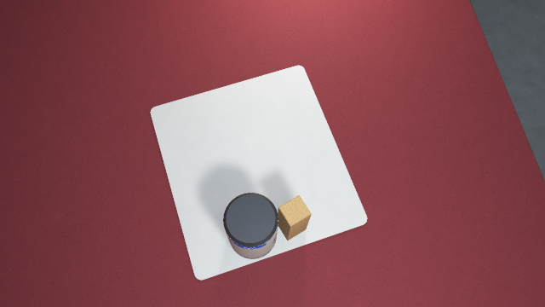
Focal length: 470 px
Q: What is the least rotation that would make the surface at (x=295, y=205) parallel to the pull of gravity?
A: 90°
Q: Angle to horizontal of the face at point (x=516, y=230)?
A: 0°
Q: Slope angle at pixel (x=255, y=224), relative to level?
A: 0°
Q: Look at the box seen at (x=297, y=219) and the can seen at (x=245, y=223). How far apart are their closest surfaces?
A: 0.2 inches
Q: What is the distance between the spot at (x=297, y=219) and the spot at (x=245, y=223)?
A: 2.8 inches
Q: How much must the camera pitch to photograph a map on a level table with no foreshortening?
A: 22°
